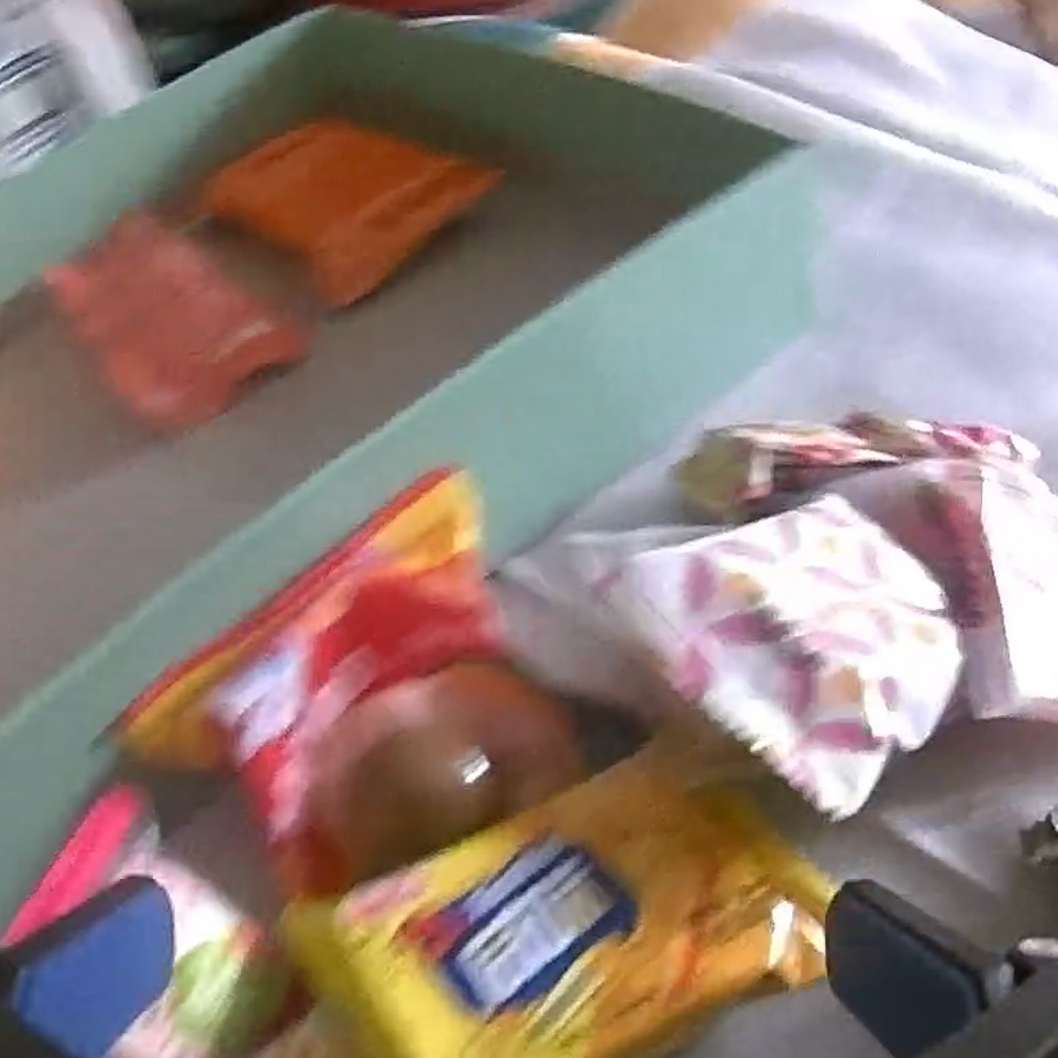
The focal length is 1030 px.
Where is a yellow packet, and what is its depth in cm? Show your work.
Position in the image: (564, 945)
Opposite edges: (358, 1039), (769, 832)
Size in the image = √((769 − 358)² + (1039 − 832)²) = 460 px
Real size ≈ 8.0 cm
Distance = focal length × real size ÷ size in the image = 1030 × 8.0 ÷ 460 = 17.9 cm
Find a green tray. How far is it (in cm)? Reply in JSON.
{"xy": [639, 255], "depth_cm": 21.0}
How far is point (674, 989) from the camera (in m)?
0.156
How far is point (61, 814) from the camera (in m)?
0.191
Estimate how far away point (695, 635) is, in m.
0.180
